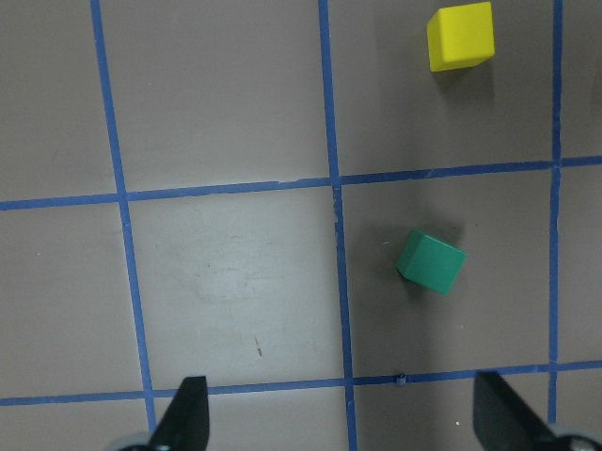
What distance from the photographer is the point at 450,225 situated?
491 mm

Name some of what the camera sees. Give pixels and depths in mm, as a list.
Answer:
- yellow block (460, 35): 413 mm
- green block (432, 261): 445 mm

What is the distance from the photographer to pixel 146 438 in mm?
537

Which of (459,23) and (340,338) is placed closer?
(459,23)

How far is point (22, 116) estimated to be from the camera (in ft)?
1.572

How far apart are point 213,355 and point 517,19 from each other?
1.650 feet

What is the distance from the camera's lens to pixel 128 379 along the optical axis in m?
0.526

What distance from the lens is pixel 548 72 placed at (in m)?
0.464

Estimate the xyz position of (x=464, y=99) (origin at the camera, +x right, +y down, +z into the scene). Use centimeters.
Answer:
(17.3, -13.8, 47.0)

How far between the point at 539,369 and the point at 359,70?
0.405 metres

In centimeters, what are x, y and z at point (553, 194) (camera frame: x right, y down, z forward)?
(27.8, -3.7, 48.4)

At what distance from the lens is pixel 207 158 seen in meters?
0.484

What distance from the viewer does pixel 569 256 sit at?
1.623ft

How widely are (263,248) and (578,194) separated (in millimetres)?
356

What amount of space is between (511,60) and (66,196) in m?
0.510

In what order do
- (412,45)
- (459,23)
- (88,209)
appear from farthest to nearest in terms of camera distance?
(88,209) > (412,45) > (459,23)

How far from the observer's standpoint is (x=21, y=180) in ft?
1.609

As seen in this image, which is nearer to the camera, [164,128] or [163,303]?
[164,128]
